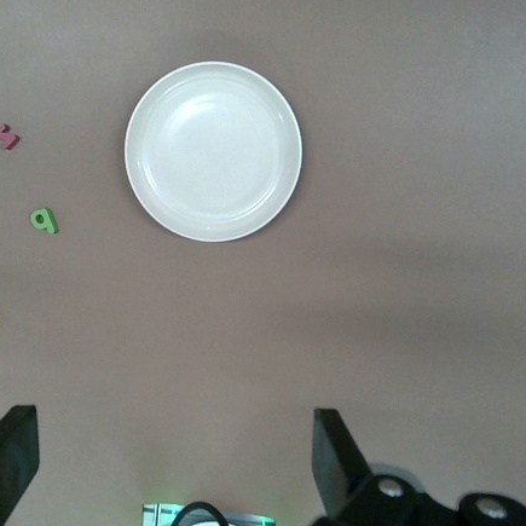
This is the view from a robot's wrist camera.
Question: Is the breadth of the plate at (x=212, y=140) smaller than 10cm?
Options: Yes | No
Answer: No

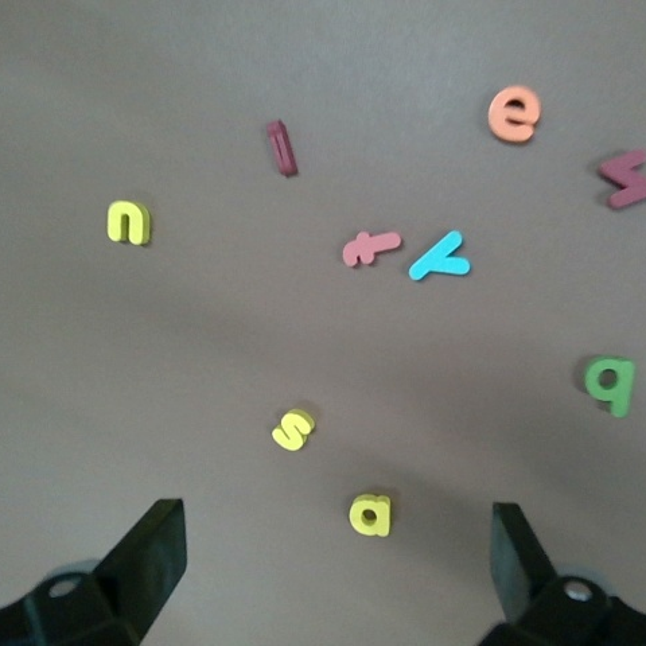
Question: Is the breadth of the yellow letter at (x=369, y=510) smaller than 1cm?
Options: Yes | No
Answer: No

